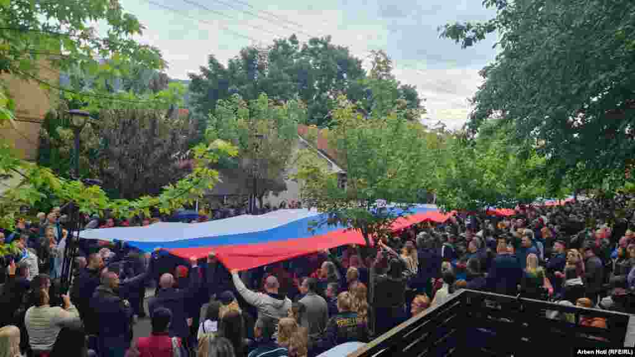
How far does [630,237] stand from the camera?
11219mm

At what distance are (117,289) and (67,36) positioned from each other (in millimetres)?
4947

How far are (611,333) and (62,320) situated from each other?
577 centimetres

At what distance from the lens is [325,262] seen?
8.56 meters

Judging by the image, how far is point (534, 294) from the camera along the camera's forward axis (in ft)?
25.3

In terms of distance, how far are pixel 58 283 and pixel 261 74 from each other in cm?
3654

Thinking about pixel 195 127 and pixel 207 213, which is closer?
pixel 207 213

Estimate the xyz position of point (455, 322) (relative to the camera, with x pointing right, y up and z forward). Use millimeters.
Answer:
(1205, -1259, 4074)

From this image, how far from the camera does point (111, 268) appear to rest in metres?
7.13

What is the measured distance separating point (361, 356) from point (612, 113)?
6141mm

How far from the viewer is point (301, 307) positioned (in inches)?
240

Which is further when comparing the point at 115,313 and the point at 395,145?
the point at 395,145

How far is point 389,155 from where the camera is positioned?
1012cm

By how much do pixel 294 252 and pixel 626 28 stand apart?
21.5ft

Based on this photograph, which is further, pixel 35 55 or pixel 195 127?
pixel 195 127

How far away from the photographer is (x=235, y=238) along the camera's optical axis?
9781 millimetres

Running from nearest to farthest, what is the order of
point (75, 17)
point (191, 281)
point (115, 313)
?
1. point (75, 17)
2. point (115, 313)
3. point (191, 281)

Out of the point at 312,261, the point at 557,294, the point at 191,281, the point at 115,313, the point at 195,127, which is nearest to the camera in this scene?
the point at 115,313

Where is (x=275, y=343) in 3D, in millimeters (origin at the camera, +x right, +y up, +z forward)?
(-477, -1849, 5242)

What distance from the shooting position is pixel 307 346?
19.4ft

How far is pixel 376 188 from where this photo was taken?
965 centimetres

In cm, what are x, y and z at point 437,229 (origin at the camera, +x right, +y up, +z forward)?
(521, -220, 2028)

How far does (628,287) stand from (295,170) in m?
25.5
